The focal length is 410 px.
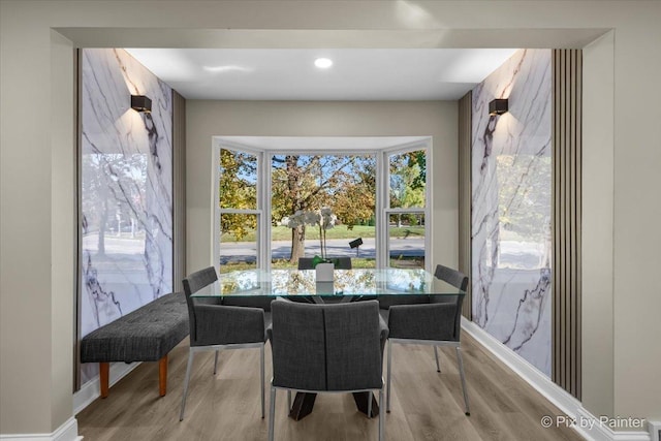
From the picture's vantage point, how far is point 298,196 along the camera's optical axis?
5605 mm

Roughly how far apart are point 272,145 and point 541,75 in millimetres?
3195

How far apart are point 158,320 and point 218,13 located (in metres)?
2.10

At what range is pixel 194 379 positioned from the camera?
313cm

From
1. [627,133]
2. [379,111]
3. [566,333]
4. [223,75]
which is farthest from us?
[379,111]

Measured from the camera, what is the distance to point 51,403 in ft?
6.92

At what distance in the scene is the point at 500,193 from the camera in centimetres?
360

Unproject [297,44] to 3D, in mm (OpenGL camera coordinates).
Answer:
(-180, 971, -2287)

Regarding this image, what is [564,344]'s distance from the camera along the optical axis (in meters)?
2.65

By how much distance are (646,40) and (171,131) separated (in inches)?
156

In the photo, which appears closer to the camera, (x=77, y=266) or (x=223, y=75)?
(x=77, y=266)

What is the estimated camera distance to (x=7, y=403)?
211 cm

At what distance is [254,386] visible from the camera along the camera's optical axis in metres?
3.00

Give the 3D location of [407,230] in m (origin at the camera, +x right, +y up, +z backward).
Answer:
(0.98, -0.13, -5.26)

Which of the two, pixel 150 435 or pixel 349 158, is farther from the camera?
pixel 349 158

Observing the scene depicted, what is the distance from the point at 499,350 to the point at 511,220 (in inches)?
45.6

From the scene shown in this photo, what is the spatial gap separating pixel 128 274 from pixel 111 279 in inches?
10.0

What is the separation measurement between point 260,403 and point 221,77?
291 centimetres

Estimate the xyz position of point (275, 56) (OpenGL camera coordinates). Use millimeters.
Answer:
(-458, 1361, -3430)

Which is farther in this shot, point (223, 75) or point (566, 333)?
point (223, 75)

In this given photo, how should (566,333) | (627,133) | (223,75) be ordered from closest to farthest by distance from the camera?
(627,133)
(566,333)
(223,75)

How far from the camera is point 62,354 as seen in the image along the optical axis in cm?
219

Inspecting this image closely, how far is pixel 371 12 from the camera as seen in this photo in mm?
2121
